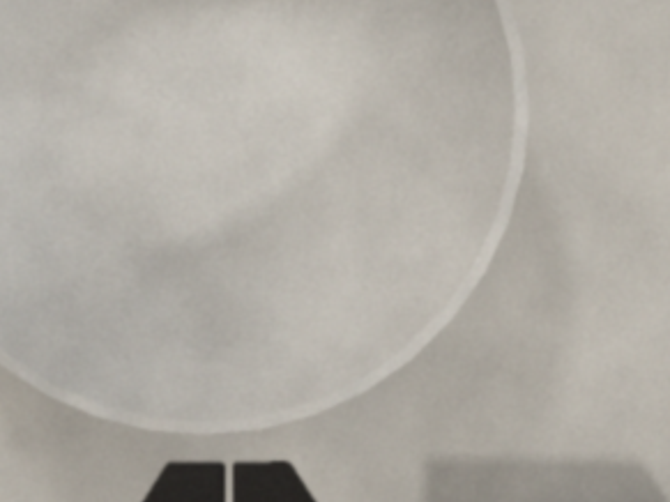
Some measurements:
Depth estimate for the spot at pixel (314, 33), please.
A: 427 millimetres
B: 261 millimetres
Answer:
B
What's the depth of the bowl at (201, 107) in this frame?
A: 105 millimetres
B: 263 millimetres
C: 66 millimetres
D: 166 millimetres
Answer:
B
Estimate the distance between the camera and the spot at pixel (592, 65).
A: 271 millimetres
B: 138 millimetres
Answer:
A
